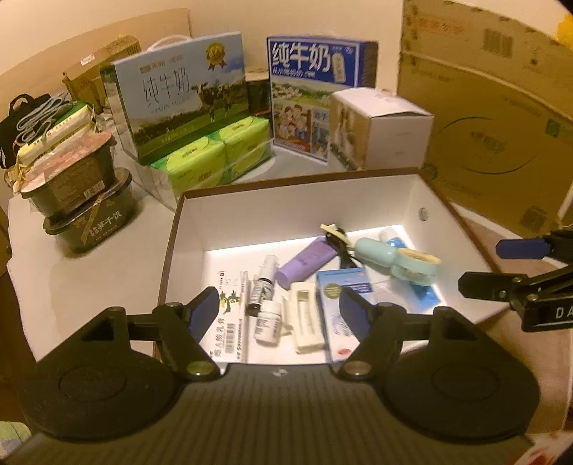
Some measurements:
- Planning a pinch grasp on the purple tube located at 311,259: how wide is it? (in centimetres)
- 3.4 cm wide.
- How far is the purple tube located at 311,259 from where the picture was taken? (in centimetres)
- I'd say 36.5 cm.
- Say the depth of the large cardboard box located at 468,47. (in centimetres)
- The large cardboard box located at 468,47 sits about 28.5 cm away.
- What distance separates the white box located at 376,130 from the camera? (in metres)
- Maybe 0.352 m.
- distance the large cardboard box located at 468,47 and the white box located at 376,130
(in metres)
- Approximately 0.248 m.
